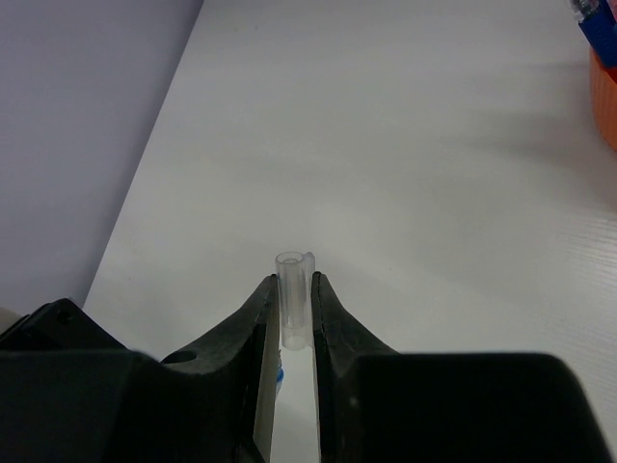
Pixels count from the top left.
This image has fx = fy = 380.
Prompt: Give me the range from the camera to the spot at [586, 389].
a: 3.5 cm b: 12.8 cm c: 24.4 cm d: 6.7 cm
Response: c: 24.4 cm

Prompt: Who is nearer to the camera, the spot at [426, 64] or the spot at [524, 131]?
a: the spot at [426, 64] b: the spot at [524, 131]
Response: b: the spot at [524, 131]

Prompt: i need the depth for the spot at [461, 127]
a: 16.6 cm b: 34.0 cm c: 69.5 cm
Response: b: 34.0 cm

